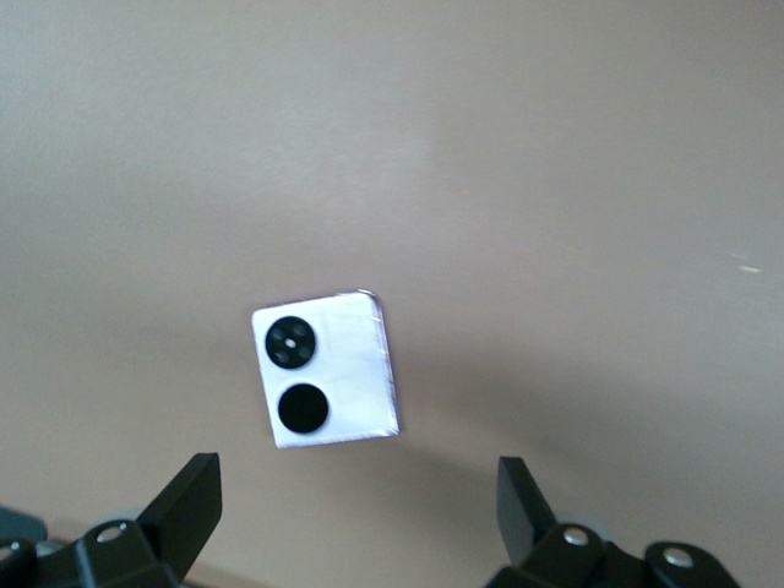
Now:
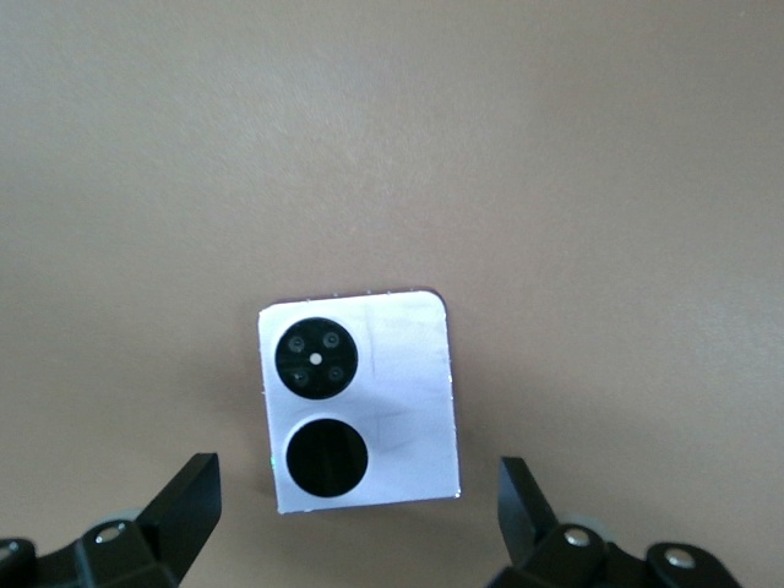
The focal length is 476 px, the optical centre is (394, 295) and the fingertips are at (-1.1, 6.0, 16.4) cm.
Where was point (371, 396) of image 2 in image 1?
[329, 366]
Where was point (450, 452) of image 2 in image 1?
[384, 402]
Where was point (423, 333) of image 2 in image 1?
[359, 322]
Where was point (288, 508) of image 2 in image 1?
[282, 444]
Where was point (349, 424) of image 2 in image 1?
[316, 386]
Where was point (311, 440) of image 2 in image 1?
[293, 397]
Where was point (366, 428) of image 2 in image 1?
[327, 387]
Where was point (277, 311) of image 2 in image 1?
[263, 313]
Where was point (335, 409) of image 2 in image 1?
[306, 376]
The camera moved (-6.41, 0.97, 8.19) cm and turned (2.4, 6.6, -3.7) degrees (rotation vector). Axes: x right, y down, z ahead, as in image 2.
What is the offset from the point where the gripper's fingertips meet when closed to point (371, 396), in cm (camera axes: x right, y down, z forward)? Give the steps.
In image 1: (329, 366)
Lens distortion: small
Corrected for the turn = (329, 366) rotated by (-2.4, -6.6, 3.7) degrees = (266, 382)
Disparity in x = 266 − 371 = -105 px
Pixels from centre = 266 − 394 = -128 px
Depth = (focal length × move right − pixels from centre × move ahead) ÷ disparity = (476 × (-6.41) − (-128) × 8.19) ÷ (-105) = (-3051.16 − (-1048.32)) ÷ (-105) = -2002.84 ÷ (-105) = 19.1 cm
Right of the camera = (x − centre x) × depth ÷ focal length = (371 − 394) × 19.1 ÷ 476 = -0.9 cm
Down from the camera = (y − centre y) × depth ÷ focal length = (396 − 295) × 19.1 ÷ 476 = 4.1 cm
Offset = (right, down, depth) − fingertips = (-0.9, 4.1, 19.1) − (-1.1, 6.0, 16.4) = (0.2, -1.9, 2.7) cm
Would closing now pinch that exact spot? no
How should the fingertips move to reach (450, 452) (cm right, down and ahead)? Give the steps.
In image 1: (384, 402)
Lens distortion: small
Corrected for the turn = (384, 402) rotated by (-2.4, -6.6, 3.7) degrees = (321, 422)
Disparity in x = 321 − 450 = -129 px
Pixels from centre = 321 − 394 = -73 px
Depth = (focal length × move right − pixels from centre × move ahead) ÷ disparity = (476 × (-6.41) − (-73) × 8.19) ÷ (-129) = (-3051.16 − (-597.87)) ÷ (-129) = -2453.29 ÷ (-129) = 19.0 cm
Right of the camera = (x − centre x) × depth ÷ focal length = (450 − 394) × 19.0 ÷ 476 = 2.2 cm
Down from the camera = (y − centre y) × depth ÷ focal length = (452 − 295) × 19.0 ÷ 476 = 6.3 cm
Offset = (right, down, depth) − fingertips = (2.2, 6.3, 19.0) − (-1.1, 6.0, 16.4) = (3.3, 0.3, 2.6) cm
Would closing now pinch that exact spot? no
